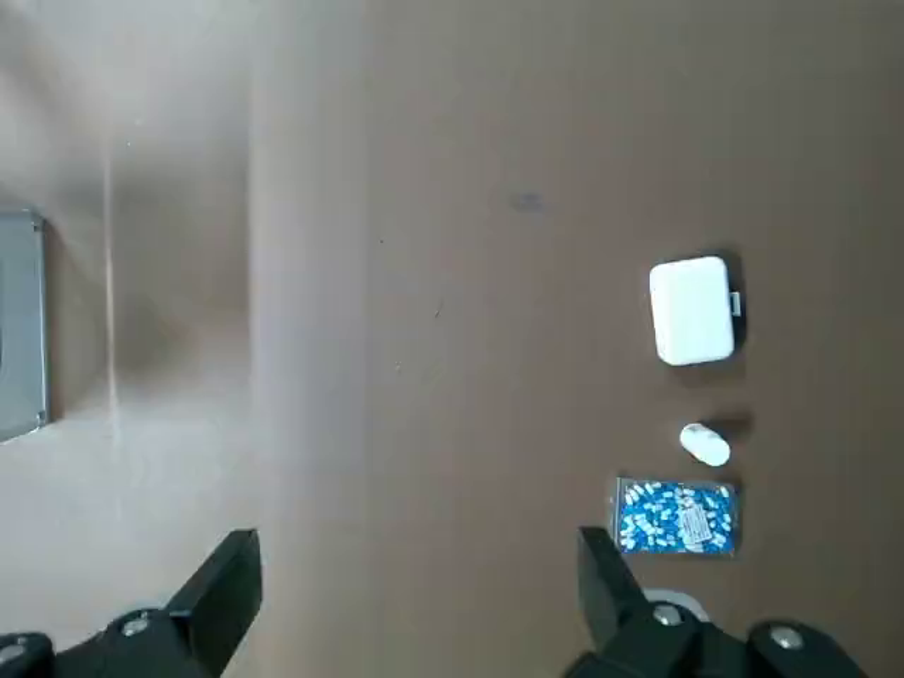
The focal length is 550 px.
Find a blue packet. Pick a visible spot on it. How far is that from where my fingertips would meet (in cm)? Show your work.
Where the fingertips would meet: at (423, 533), depth ≈ 15.6 cm
Blue packet: at (660, 516), depth ≈ 61.6 cm
Ahead = object depth − fingertip depth = 61.6 − 15.6 = 46.0 cm
Right of the fingertips ≈ 24.2 cm
Down from the fingertips ≈ 14.3 cm
Straight-line distance = √(ahead² + right² + down²) = √(46.0² + 24.2² + 14.3²) = 53.9 cm
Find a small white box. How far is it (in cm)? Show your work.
Location: (688, 290)
Edges: (686, 260), (699, 362)
Apparent size = √((699 − 686)² + (362 − 260)²) = 103 px
Physical size ≈ 10.8 cm
Depth = focal length × physical size ÷ apparent size = 550 × 10.8 ÷ 103 = 57.7 cm
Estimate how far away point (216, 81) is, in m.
0.590
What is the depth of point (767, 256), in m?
0.590
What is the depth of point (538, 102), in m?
0.581
